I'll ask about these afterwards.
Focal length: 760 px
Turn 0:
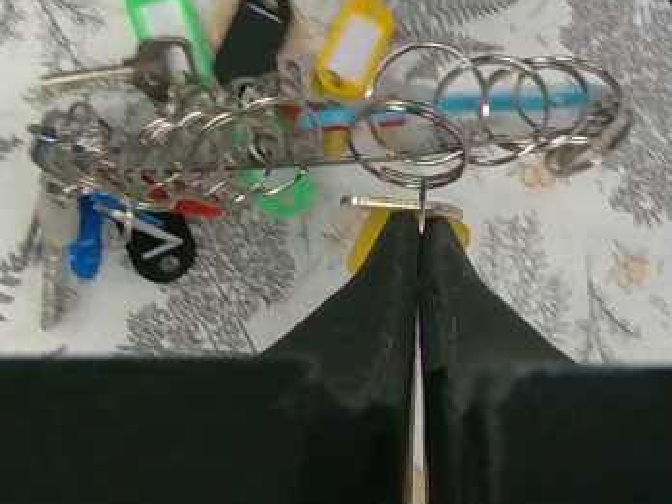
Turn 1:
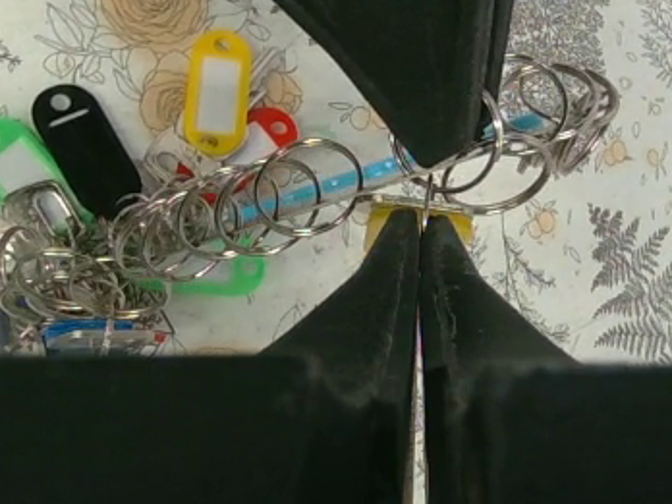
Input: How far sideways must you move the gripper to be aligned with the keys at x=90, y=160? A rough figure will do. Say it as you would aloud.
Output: Left four inches
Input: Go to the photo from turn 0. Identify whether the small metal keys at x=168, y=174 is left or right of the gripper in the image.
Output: Left
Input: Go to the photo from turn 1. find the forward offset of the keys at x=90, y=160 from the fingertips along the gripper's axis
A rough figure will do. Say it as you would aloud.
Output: Three inches
